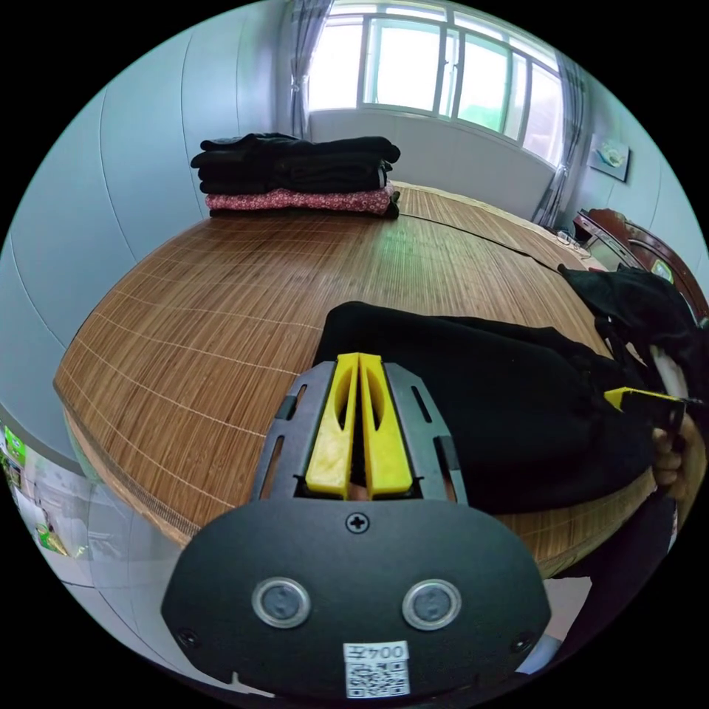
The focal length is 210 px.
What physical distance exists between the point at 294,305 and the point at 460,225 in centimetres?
58.3

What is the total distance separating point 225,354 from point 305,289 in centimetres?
13.3

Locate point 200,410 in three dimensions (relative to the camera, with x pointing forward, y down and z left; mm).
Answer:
(159, 45, 145)

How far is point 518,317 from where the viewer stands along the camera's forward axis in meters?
0.276

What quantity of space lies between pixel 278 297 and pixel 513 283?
0.440 meters

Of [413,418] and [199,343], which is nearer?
[413,418]

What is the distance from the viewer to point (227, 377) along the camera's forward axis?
18.2 centimetres

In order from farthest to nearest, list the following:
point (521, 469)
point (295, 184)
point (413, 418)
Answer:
point (295, 184)
point (521, 469)
point (413, 418)

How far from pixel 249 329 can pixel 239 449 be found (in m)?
0.134

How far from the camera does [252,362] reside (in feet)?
0.637

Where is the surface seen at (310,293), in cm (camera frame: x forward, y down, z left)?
(26.3, -9.0, 6.1)

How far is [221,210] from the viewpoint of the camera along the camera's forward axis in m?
0.435

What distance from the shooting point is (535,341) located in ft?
0.674

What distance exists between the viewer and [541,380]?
0.499 feet

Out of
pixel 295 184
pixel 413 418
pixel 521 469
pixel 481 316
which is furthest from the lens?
pixel 295 184

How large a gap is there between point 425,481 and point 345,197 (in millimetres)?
555

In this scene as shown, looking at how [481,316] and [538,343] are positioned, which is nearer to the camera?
[538,343]

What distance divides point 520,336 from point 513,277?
0.255 meters

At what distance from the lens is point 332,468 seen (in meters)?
0.065

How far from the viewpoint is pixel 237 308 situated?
0.240 metres

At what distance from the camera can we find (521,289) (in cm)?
33.3

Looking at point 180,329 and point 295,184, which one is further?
point 295,184

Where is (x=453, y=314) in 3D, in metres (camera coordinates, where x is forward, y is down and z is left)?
(0.260, -0.063, -0.130)
